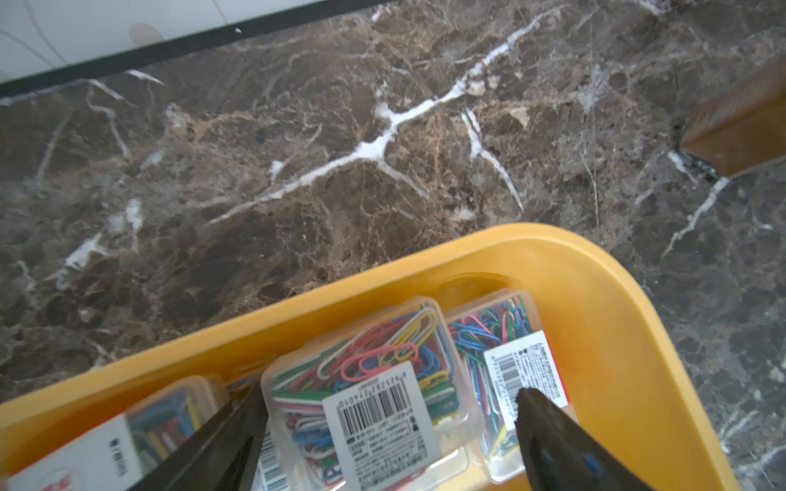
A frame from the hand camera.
What do the fingertips have to move, sideways, up/down and forward/back, to reach the storage box @ (596, 272)? [metres]

0.076 to the right, then 0.034 up, then 0.024 forward

